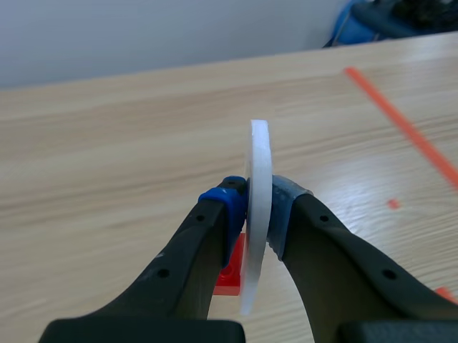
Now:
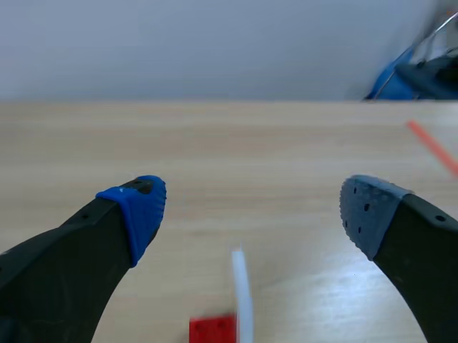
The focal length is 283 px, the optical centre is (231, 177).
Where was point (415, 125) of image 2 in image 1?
[353, 71]
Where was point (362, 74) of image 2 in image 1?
[318, 20]
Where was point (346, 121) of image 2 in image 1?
[282, 76]
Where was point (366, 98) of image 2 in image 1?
[327, 44]
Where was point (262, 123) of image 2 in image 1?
[190, 92]
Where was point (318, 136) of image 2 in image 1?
[251, 97]
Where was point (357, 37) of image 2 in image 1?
out of view
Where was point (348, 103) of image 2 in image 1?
[284, 56]
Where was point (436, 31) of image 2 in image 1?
out of view
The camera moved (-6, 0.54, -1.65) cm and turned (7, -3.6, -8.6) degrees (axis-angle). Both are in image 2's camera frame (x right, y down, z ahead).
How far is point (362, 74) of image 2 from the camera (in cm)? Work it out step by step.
Same point in image 1: (318, 20)
Lens distortion: small
With the camera's turn undone = (318, 20) rotated by (-7, 3.6, 8.6) degrees = (352, 75)
Parallax in x = 352 − 362 = -10 px
Pixels from centre = 352 − 231 = 121 px
Depth = (focal length × move right − pixels from centre × move ahead) ÷ parallax = (283 × (-6) − 121 × (-1.65)) ÷ (-10) = (-1698 − (-199.65)) ÷ (-10) = -1498.35 ÷ (-10) = 149.8 cm
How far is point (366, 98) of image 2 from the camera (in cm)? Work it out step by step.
Same point in image 1: (327, 44)
Lens distortion: small
With the camera's turn undone = (327, 44) rotated by (-7, 3.6, 8.6) degrees = (358, 98)
Parallax in x = 358 − 366 = -8 px, too small to triangulate
Depth by eye ≈ 170.8 cm
